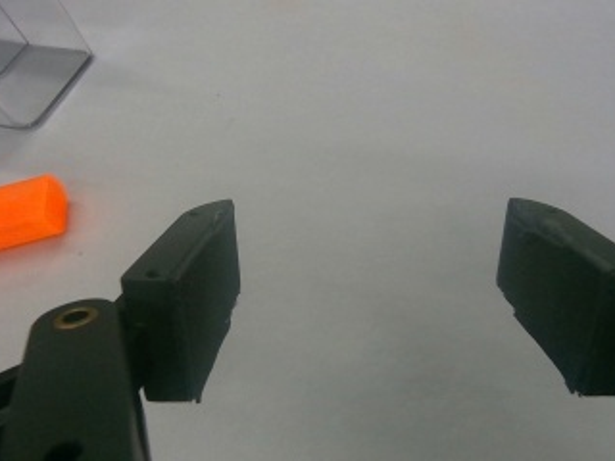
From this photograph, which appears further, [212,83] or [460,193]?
[212,83]

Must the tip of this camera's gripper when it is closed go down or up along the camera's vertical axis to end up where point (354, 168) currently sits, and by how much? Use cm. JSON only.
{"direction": "up", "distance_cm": 3.2}

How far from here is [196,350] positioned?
76 millimetres

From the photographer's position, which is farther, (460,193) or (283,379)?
(460,193)

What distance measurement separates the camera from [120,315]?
0.071 m

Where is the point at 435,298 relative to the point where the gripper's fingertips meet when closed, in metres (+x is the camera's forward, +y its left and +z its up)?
(0.025, -0.025, -0.016)

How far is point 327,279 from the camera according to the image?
14.5 cm

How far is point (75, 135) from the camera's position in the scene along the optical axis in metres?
0.200

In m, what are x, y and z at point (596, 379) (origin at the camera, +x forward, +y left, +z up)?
(0.070, -0.051, -0.026)

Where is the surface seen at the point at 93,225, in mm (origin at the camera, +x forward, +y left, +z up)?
(171, 84, 2)

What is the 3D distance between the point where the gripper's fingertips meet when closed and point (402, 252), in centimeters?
3.9

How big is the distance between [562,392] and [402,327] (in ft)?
0.162

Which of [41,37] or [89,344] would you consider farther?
[41,37]

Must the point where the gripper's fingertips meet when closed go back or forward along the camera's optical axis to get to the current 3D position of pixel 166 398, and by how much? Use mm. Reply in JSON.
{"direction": "back", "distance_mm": 38}

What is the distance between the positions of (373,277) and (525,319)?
60 millimetres

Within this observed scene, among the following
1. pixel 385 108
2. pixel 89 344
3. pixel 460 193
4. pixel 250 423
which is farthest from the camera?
pixel 385 108

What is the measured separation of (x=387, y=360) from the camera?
0.128 meters

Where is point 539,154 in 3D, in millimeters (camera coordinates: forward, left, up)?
(161, -93, 31)

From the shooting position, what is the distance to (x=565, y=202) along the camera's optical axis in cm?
14.8

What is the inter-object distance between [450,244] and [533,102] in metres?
0.084

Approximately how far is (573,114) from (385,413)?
0.146 meters

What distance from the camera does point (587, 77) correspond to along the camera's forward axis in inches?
7.07

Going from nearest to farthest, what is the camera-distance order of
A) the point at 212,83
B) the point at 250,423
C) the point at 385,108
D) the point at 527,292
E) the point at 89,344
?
the point at 89,344, the point at 527,292, the point at 250,423, the point at 385,108, the point at 212,83

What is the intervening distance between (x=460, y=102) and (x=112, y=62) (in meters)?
0.178

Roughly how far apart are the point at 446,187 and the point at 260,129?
8.5 centimetres

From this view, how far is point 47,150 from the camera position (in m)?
0.196

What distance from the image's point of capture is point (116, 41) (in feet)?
0.774
